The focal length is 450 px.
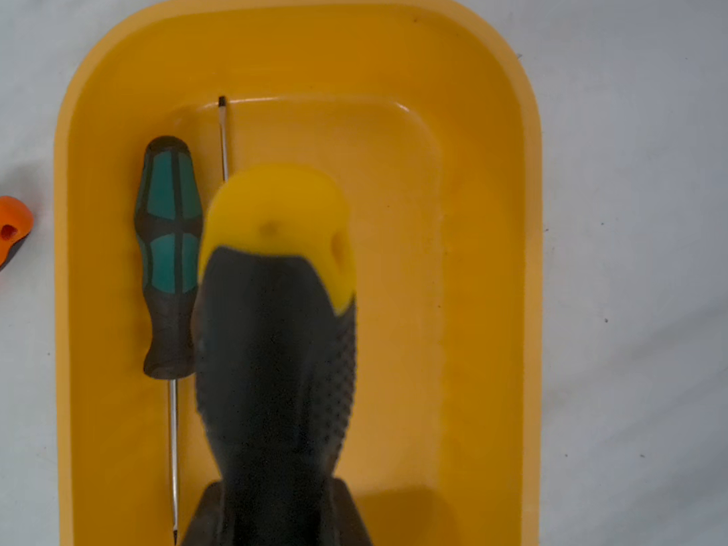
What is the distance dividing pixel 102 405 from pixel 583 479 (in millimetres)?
216

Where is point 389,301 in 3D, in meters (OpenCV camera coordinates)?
(0.010, 0.012, 0.216)

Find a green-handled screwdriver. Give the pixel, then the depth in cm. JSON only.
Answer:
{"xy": [169, 257], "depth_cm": 18.1}

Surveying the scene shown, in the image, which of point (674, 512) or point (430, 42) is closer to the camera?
point (430, 42)

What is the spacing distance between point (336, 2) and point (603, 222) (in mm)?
153

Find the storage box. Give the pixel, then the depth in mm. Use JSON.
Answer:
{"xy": [530, 264], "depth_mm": 156}

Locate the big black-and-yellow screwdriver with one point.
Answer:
(275, 335)

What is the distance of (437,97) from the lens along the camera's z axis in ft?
0.644

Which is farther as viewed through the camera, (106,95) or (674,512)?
(674,512)

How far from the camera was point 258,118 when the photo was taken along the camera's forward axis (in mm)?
204

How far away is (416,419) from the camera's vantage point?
221 mm

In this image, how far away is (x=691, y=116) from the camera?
22.9 centimetres

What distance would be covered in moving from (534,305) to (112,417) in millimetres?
162

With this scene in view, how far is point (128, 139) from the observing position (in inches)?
6.87

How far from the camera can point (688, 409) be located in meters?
0.237

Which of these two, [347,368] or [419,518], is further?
[419,518]

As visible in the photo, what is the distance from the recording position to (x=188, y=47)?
15.9cm

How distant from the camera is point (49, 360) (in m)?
0.205

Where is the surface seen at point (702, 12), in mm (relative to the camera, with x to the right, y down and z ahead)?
(146, -108, 226)

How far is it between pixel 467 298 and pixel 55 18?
0.766 feet
